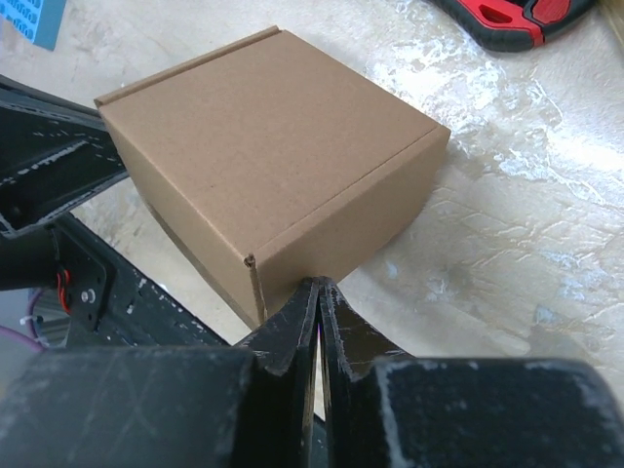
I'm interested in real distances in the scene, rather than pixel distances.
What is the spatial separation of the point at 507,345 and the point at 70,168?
0.227 metres

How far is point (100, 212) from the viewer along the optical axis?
1.204 ft

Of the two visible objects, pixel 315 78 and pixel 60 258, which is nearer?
pixel 315 78

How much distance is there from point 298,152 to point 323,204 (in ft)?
0.084

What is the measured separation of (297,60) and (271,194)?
8.2cm

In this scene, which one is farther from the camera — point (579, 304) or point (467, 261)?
point (467, 261)

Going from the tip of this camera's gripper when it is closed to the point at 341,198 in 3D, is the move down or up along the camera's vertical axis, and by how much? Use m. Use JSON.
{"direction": "up", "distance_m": 0.032}

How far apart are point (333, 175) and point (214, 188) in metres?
0.041

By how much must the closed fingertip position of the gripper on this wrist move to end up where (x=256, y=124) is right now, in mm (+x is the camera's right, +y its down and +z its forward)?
(-23, -63, 0)

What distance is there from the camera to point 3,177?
0.168 meters

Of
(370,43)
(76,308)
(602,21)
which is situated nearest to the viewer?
(602,21)

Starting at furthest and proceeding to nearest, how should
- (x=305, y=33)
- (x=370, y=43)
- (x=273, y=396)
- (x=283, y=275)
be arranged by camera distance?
(x=305, y=33) → (x=370, y=43) → (x=283, y=275) → (x=273, y=396)

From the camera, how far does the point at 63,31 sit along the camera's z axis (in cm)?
39.4

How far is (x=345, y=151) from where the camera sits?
14.3 centimetres

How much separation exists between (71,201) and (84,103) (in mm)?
252

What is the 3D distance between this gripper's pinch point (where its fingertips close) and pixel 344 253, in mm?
18

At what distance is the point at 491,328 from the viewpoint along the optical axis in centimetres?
18.7

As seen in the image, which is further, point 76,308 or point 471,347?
point 76,308

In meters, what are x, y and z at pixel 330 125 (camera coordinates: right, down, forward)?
(0.004, -0.045, 0.151)

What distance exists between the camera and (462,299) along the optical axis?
19.4 cm

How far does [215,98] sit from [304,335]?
11.3 centimetres

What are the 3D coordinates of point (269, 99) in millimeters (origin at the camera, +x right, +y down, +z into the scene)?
(-21, -58, 158)

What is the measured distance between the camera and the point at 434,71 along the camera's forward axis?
19.7 cm

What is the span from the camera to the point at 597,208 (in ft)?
0.534

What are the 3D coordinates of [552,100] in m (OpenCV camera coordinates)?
(0.104, -0.062, 0.170)

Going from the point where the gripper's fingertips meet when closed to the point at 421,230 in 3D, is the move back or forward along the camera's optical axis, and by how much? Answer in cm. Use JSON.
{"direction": "forward", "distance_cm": 5.4}

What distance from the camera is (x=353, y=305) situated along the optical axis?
227 millimetres
